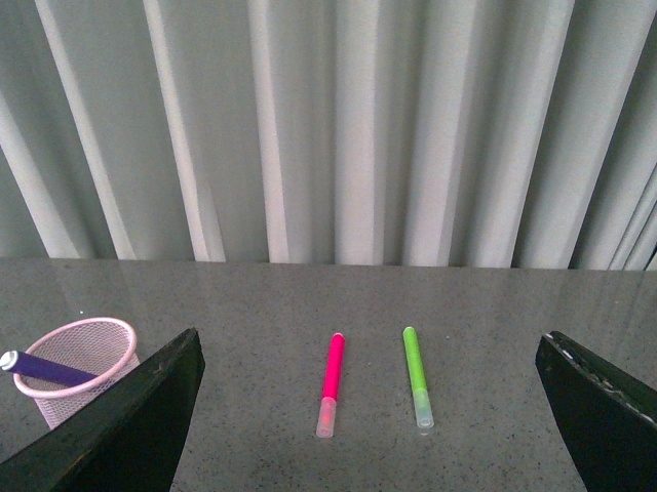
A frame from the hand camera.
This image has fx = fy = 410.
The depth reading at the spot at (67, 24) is 48.2 cm.
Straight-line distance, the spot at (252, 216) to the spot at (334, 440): 39.1 cm.
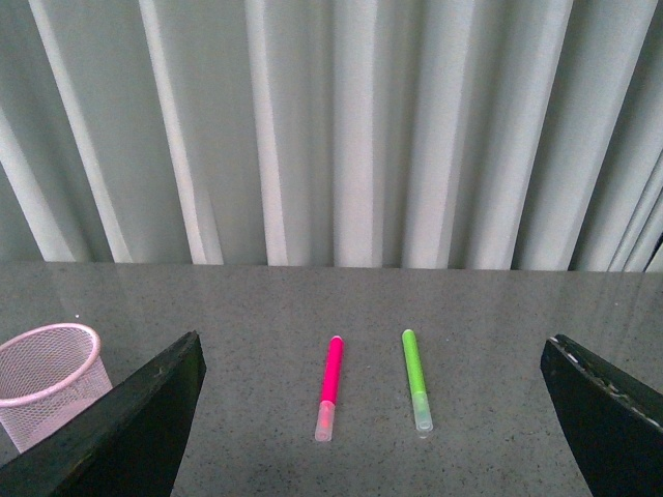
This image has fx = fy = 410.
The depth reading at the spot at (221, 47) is 53.1 cm.
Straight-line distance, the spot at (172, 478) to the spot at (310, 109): 54.1 cm.
